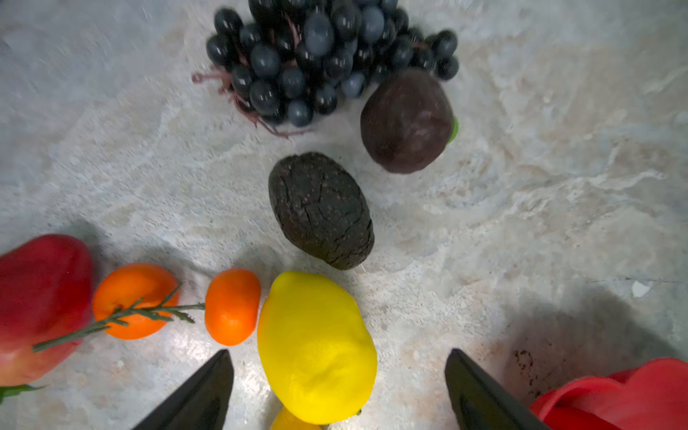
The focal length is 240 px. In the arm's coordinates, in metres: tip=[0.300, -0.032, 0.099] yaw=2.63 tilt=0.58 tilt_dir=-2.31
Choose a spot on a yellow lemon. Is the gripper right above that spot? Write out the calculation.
Yellow lemon: pixel (316, 346)
Going straight down, the gripper lands at: (326, 329)
Offset right in the picture ≈ -0.005 m
Offset up in the picture ≈ -0.007 m
Picture right, in the arm's axes = (cos(yaw), sin(yaw)) = (cos(2.63), sin(2.63)) = (-0.872, 0.490)
Picture up, in the arm's axes = (-sin(yaw), cos(yaw)) = (-0.490, -0.872)
Move = offset right × picture right + offset up × picture up = -0.005 × (-0.872, 0.490) + (-0.007) × (-0.490, -0.872) = (0.008, 0.004) m
Goal = tip + move = (0.300, -0.032) + (0.008, 0.004) = (0.308, -0.028) m
Length of the move = √(0.008² + 0.004²) = 0.009 m
Lined up (within 0.02 m)? 0.009 < 0.02, so yes
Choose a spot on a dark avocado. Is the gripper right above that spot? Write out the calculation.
Dark avocado: pixel (319, 210)
Going straight down, the gripper lands at: (326, 329)
Offset right in the picture ≈ -0.004 m
Offset up in the picture ≈ 0.060 m
Picture right, in the arm's axes = (cos(yaw), sin(yaw)) = (cos(2.63), sin(2.63)) = (-0.872, 0.490)
Picture up, in the arm's axes = (-sin(yaw), cos(yaw)) = (-0.490, -0.872)
Move = offset right × picture right + offset up × picture up = -0.004 × (-0.872, 0.490) + 0.060 × (-0.490, -0.872) = (-0.026, -0.054) m
Goal = tip + move = (0.300, -0.032) + (-0.026, -0.054) = (0.274, -0.086) m
Length of the move = √((-0.026)² + (-0.054)²) = 0.060 m
Lined up (within 0.02 m)? 0.060 ≥ 0.02, so no
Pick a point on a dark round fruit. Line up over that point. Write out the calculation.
Dark round fruit: pixel (407, 120)
Going straight down, the gripper lands at: (326, 329)
Offset right in the picture ≈ 0.049 m
Offset up in the picture ≈ 0.111 m
Picture right, in the arm's axes = (cos(yaw), sin(yaw)) = (cos(2.63), sin(2.63)) = (-0.872, 0.490)
Picture up, in the arm's axes = (-sin(yaw), cos(yaw)) = (-0.490, -0.872)
Move = offset right × picture right + offset up × picture up = 0.049 × (-0.872, 0.490) + 0.111 × (-0.490, -0.872) = (-0.097, -0.073) m
Goal = tip + move = (0.300, -0.032) + (-0.097, -0.073) = (0.203, -0.105) m
Length of the move = √((-0.097)² + (-0.073)²) = 0.121 m
Already lined up (within 0.02 m)? 0.121 ≥ 0.02, so no
